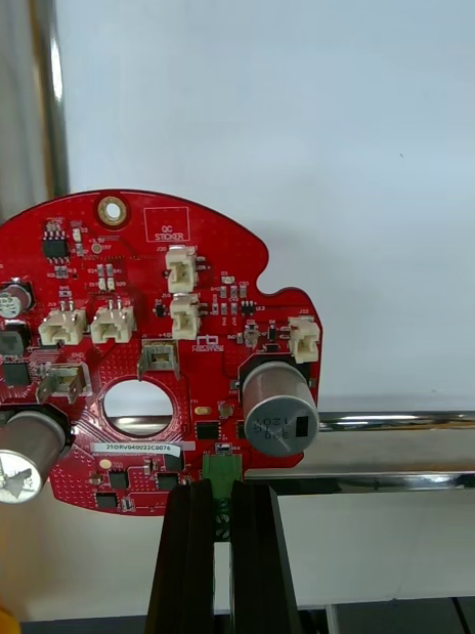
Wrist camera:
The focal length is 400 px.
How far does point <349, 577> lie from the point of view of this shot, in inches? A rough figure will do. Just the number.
10
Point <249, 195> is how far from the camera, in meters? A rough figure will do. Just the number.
0.16
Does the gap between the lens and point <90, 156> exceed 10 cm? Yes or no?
Yes.
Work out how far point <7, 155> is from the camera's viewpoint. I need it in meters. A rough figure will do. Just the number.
0.14
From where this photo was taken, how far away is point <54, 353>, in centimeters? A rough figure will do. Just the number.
11
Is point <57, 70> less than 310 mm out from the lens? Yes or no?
Yes.
